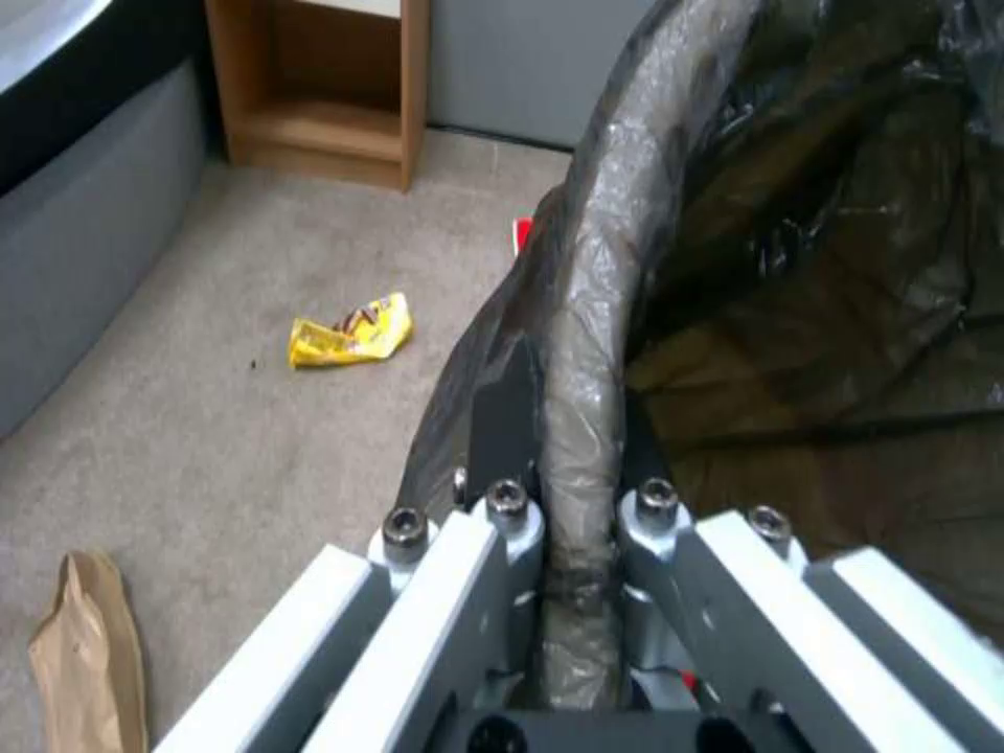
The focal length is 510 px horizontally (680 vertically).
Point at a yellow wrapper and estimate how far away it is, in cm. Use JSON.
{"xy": [378, 327], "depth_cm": 79.3}
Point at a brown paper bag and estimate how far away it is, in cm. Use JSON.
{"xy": [85, 646], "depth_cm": 42.9}
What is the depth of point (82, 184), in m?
0.670
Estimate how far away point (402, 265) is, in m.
0.942
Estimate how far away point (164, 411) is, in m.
0.669
